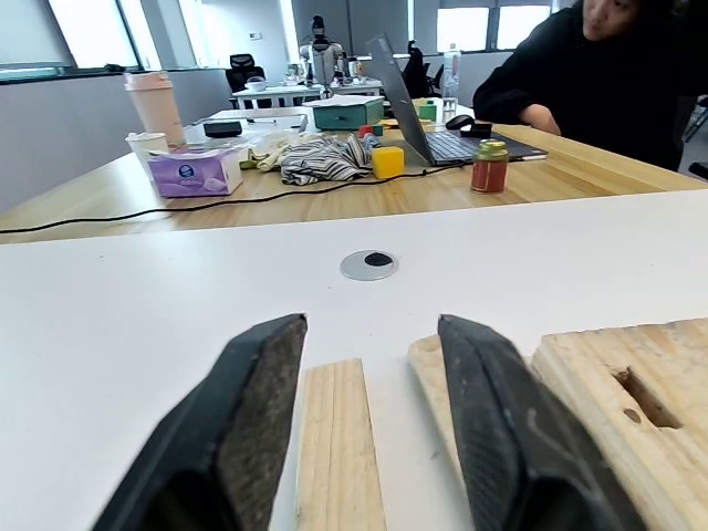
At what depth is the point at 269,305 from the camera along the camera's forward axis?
11.40 inches

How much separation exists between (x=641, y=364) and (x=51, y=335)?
1.348 feet

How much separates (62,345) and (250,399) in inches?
11.37

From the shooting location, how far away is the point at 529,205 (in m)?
0.448

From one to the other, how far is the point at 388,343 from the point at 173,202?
51.4cm

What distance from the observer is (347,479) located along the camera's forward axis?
146 mm

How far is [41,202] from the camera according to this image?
598mm

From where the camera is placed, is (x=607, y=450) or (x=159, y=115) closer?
(x=607, y=450)

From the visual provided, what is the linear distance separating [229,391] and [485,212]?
431 millimetres

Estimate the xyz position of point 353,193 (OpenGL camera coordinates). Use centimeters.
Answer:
(-2.0, 17.0, -57.1)

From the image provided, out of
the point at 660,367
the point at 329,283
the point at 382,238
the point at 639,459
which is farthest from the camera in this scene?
the point at 382,238

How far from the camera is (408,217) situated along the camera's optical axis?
0.435 metres

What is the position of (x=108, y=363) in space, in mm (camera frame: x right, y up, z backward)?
(-184, -51, -241)

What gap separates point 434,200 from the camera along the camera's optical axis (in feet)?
1.715

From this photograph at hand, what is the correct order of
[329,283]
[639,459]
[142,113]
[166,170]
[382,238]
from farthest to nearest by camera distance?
[142,113], [166,170], [382,238], [329,283], [639,459]

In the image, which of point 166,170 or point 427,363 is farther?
point 166,170

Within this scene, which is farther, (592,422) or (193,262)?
(193,262)

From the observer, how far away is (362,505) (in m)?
0.138

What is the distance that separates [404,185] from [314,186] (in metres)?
0.164

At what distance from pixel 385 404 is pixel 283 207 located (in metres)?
0.413

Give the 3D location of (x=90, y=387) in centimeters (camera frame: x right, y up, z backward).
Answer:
(-18.2, -6.3, -22.2)

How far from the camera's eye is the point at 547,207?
0.442 metres

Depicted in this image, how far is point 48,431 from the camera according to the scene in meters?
0.195
